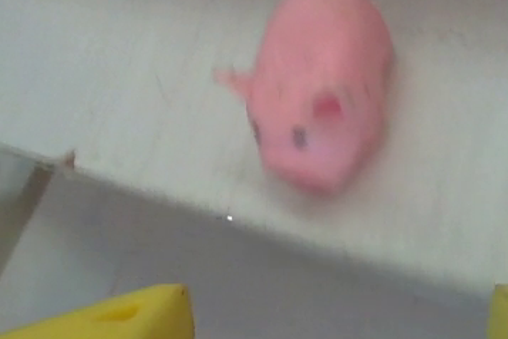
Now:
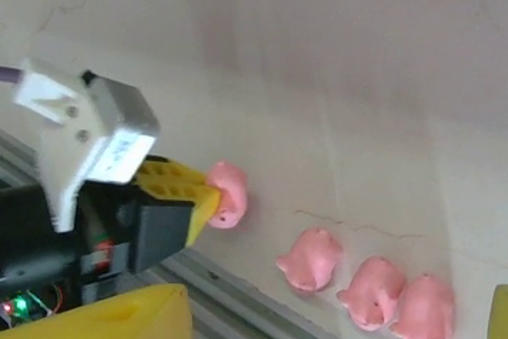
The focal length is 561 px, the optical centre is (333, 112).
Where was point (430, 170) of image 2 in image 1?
out of view
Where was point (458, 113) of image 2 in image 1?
out of view
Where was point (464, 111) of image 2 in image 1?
out of view
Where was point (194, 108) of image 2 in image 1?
out of view
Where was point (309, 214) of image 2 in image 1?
out of view
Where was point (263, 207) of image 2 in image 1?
out of view
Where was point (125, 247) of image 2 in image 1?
moved
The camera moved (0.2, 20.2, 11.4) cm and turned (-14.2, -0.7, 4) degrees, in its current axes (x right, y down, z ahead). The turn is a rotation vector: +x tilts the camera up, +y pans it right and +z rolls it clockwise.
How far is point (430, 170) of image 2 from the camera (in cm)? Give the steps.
Same point in image 1: out of view, so can't triangulate
Estimated depth ≈ 34.9 cm
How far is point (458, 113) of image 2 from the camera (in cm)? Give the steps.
Same point in image 1: out of view, so can't triangulate
Estimated depth ≈ 34.4 cm
